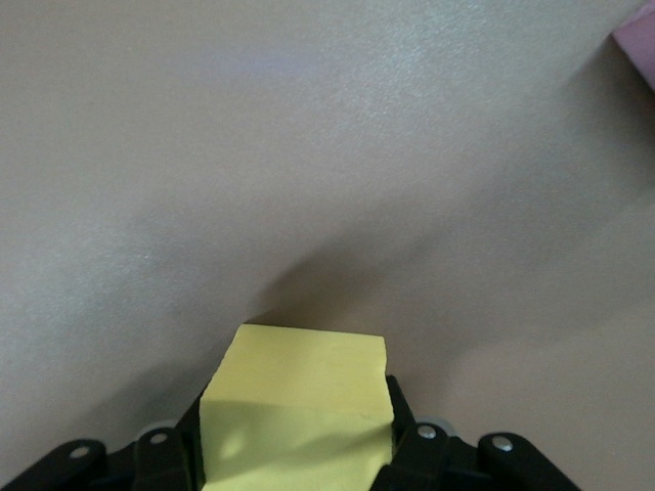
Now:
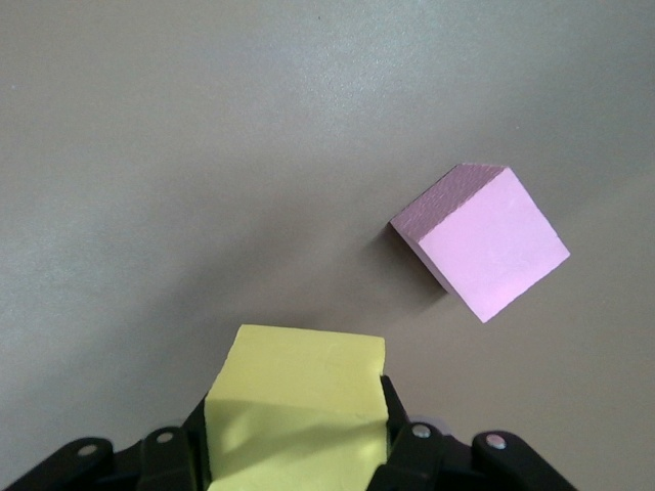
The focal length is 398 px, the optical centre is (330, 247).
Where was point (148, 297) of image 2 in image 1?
[216, 182]
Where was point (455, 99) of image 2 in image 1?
out of view
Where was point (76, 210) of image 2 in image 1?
[108, 35]
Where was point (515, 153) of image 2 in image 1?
out of view
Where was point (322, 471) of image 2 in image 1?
moved
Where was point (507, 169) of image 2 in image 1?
out of view
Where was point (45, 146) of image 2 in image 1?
out of view
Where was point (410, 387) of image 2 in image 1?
[628, 337]
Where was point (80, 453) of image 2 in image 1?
on the gripper
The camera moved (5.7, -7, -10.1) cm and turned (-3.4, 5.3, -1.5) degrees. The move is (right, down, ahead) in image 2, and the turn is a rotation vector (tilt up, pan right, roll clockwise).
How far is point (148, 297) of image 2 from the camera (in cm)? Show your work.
In image 1: (216, 182)
Lens distortion: small
Corrected for the turn = (216, 182) rotated by (3.4, -5.3, 1.5) degrees = (175, 151)
Disparity in y = 151 − 297 = -146 px
Pixels from centre = 151 − 247 = -96 px
Depth = (focal length × move down − pixels from centre × move ahead) / disparity = (398 × (-7) − (-96) × (-10.1)) / (-146) = (-2786 − 969.6) / (-146) = -3755.6 / (-146) = 25.7 cm
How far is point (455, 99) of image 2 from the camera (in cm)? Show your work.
In image 1: out of view, so can't triangulate
Estimated depth ≈ 24.1 cm
